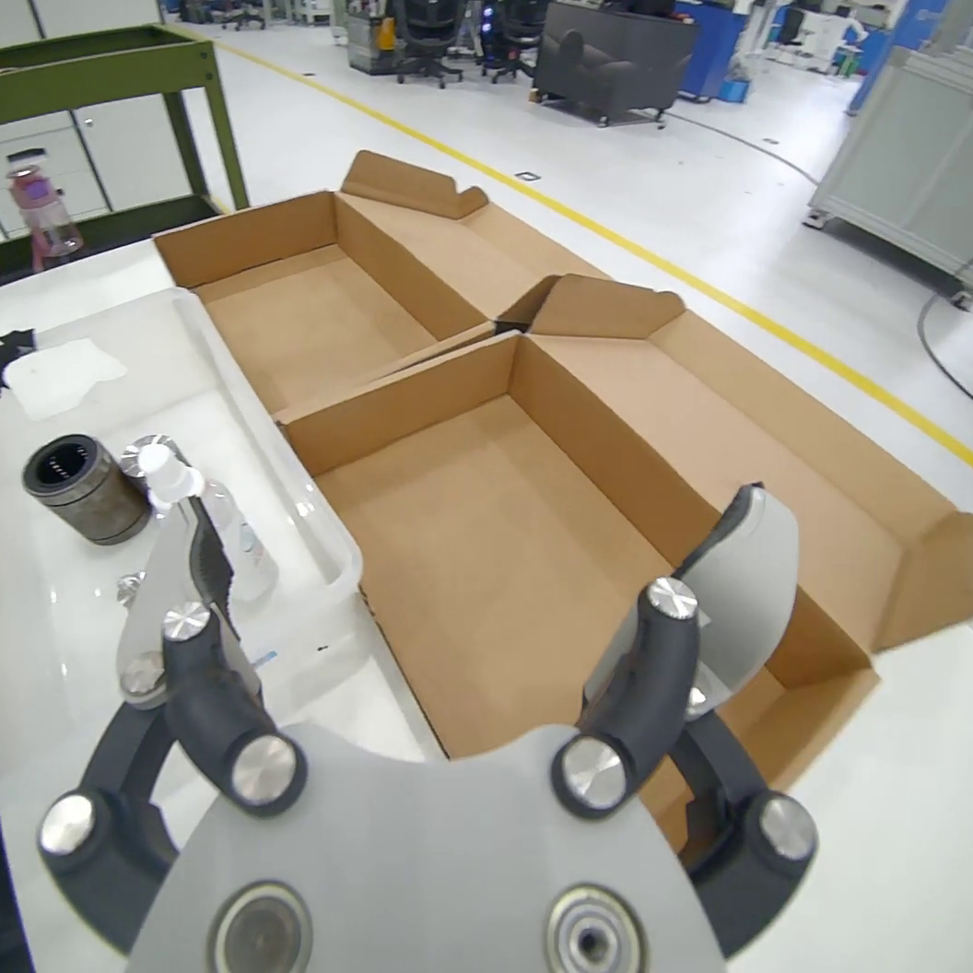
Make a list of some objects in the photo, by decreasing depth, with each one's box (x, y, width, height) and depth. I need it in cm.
black office chair: [773, 6, 31, 43], 490.7 cm
blue bin: [717, 80, 33, 23], 394.0 cm
black office chair: [394, 0, 70, 88], 331.3 cm
pink water bottle: [7, 161, 78, 111], 76.1 cm
open cardboard box: [155, 152, 446, 266], 50.8 cm
metal cylindrical bearing: [23, 435, 128, 110], 27.7 cm
clear spray bottle: [138, 443, 140, 161], 20.9 cm

